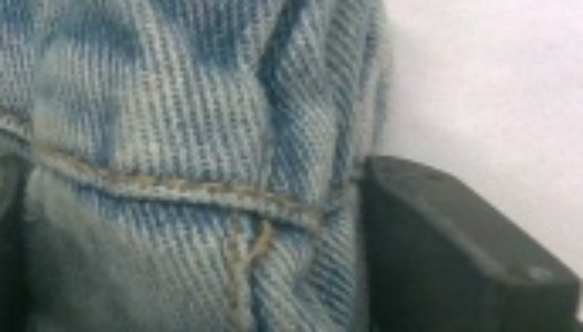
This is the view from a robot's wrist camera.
- depth reading for the surface at (133, 89): 8 centimetres.
- estimated 3D distance, the surface at (289, 198) to the surface at (415, 18): 6 centimetres.
- camera-to-surface at (120, 164) distance: 8 centimetres.
